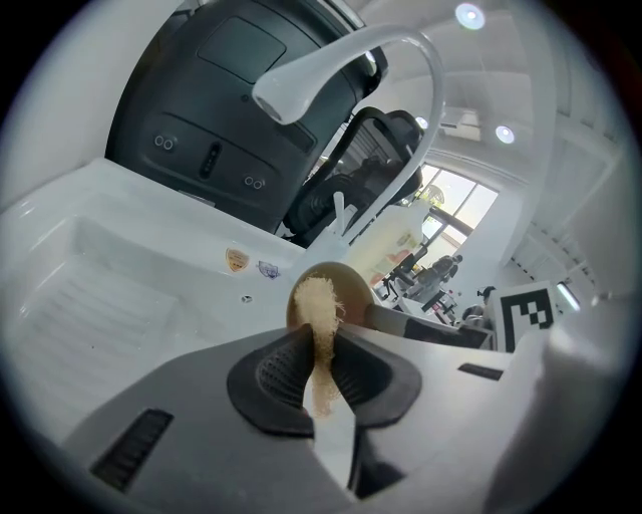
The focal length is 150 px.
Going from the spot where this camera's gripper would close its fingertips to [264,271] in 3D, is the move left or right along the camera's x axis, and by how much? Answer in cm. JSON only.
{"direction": "left", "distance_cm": 9.8}

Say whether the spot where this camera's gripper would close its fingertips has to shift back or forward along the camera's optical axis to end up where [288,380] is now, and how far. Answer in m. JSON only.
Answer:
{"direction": "back", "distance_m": 0.039}

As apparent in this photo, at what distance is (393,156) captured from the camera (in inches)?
22.30

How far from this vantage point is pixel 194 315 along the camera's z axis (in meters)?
0.178

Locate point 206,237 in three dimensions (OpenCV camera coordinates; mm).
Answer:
(-173, -21, 201)

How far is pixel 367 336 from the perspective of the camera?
0.264ft

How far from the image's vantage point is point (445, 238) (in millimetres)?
3800

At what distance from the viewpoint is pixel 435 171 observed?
4.420m

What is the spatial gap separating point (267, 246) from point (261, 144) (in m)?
0.245

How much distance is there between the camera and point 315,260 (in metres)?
0.248

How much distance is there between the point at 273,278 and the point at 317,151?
0.373 metres

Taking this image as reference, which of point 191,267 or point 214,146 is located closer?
point 191,267

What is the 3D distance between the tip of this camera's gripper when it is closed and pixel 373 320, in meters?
0.077

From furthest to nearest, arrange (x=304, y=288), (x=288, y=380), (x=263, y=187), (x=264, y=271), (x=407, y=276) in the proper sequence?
(x=407, y=276), (x=263, y=187), (x=264, y=271), (x=304, y=288), (x=288, y=380)

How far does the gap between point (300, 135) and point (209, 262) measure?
0.357m

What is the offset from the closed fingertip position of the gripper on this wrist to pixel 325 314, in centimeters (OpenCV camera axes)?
(-0.3, -1.1, -1.3)

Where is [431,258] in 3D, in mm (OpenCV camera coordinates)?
(3444, 217, 3968)

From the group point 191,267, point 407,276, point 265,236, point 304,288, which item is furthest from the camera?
point 407,276

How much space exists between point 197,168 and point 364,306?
428 mm

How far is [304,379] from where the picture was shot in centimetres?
8.6

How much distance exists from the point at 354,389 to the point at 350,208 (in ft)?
2.283

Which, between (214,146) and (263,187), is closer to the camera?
(214,146)

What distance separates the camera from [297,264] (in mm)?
261

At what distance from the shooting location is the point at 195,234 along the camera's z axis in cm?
18.9

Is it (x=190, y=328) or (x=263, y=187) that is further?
(x=263, y=187)

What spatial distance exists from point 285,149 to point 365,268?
341 mm

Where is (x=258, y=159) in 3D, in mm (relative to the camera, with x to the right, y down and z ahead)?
(-145, -222, 317)
